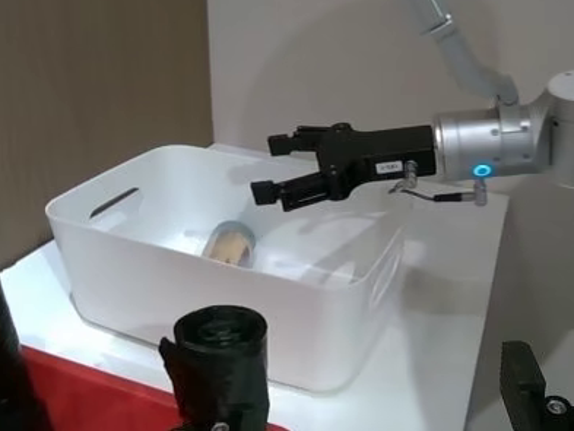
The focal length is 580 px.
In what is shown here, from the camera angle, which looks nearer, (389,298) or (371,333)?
(371,333)

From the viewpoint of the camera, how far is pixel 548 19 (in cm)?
67.7

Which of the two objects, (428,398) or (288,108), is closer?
(428,398)

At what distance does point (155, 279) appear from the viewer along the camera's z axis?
1.595 ft

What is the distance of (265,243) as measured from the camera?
26.14 inches

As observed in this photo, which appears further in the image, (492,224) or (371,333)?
(492,224)

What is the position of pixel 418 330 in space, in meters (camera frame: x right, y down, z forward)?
(0.127, 0.111, 0.550)

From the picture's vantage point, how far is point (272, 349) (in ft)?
1.532

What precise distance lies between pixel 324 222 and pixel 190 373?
352 millimetres

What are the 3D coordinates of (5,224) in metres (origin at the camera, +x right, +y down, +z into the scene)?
(-0.292, 0.008, 0.641)

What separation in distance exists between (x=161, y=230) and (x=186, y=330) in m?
0.388

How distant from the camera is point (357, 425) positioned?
1.481ft

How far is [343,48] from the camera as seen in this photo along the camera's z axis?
810 mm

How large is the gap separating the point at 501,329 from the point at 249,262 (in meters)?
0.495

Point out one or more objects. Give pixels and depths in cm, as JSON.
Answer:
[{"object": "tub", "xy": [230, 243], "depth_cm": 60.6}, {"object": "white box", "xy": [212, 281], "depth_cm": 45.7}]

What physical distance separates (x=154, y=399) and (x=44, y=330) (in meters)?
0.219

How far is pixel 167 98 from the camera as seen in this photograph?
84.2 centimetres

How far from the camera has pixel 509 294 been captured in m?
0.877
